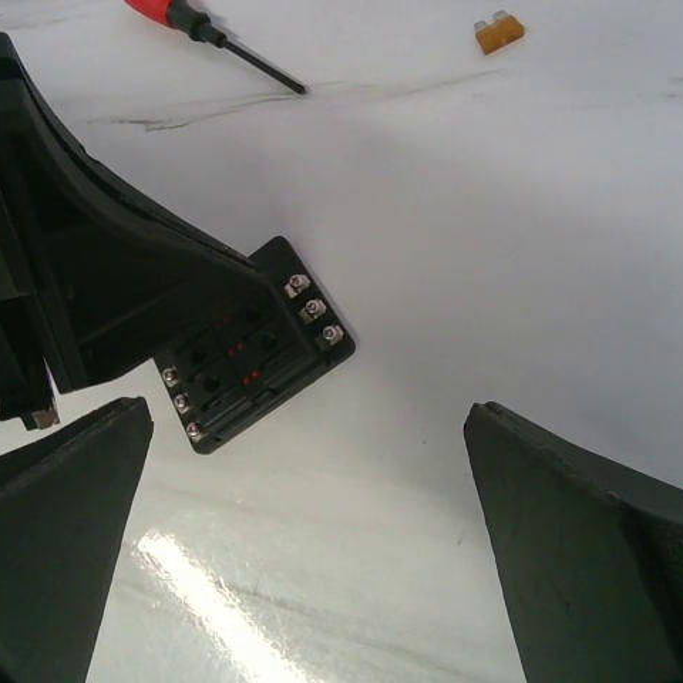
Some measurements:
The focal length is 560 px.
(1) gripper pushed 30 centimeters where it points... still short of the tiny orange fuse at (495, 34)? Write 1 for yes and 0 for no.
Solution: 0
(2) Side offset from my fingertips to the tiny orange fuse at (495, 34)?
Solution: 8.8 centimeters right
